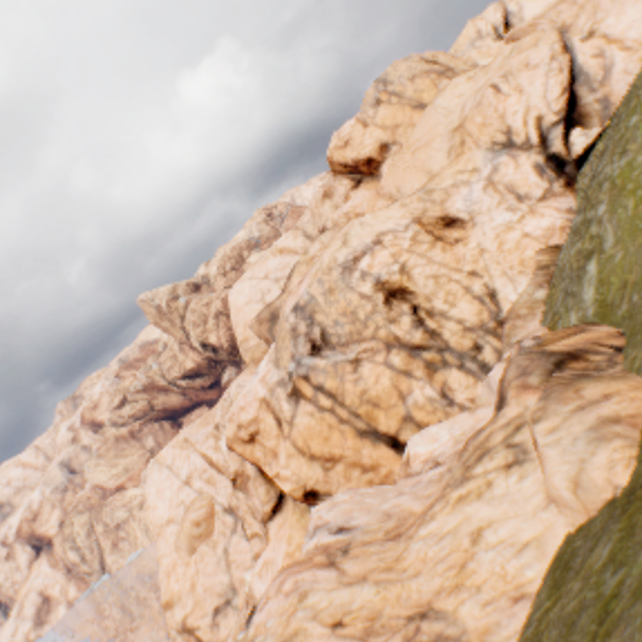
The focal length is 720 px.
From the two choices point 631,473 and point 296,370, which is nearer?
point 631,473

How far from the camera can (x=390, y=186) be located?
58.9m

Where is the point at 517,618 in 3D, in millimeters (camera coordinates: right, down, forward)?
(5269, 7927, 20917)

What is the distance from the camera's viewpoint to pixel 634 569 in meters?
15.6

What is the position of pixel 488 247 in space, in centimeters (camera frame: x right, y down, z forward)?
(1046, -490, 4576)

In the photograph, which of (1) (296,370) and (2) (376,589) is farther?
(1) (296,370)

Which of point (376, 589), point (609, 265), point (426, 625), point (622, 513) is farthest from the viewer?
point (609, 265)

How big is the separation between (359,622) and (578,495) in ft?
25.8

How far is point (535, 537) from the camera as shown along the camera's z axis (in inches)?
915

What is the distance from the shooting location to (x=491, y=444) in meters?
27.6

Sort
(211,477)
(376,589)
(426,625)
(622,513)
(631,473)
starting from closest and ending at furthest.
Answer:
(622,513)
(631,473)
(426,625)
(376,589)
(211,477)

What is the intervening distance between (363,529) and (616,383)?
11746 mm

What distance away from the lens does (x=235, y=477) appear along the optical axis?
57166 mm

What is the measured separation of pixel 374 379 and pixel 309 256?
21064 millimetres

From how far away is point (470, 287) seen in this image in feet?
149

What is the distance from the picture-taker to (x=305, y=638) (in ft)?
77.2

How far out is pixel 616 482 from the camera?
67.4ft

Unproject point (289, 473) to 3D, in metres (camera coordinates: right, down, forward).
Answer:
(-2.25, 9.97, 49.69)

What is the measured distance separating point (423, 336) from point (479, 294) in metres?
4.57

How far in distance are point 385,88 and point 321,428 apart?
117ft

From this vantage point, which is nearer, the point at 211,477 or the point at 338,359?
the point at 338,359

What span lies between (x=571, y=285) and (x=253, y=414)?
25.5 metres

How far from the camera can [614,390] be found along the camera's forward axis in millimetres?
24040
